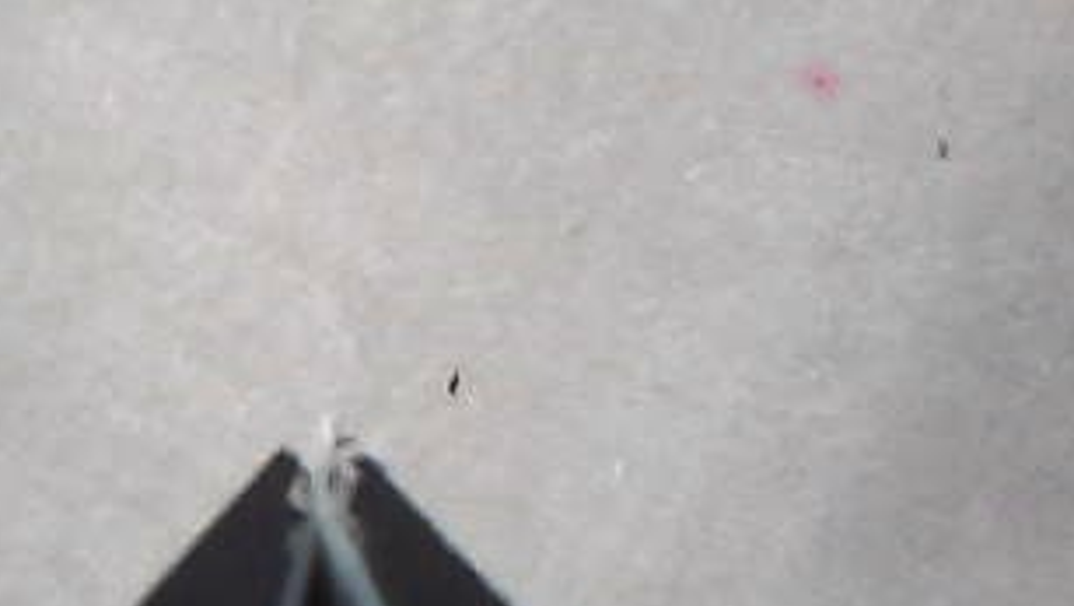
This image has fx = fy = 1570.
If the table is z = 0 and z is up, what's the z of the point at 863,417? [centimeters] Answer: About 0.0 centimetres.
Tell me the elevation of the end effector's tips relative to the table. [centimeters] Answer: About 27.0 centimetres.
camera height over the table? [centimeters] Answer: About 40.6 centimetres.
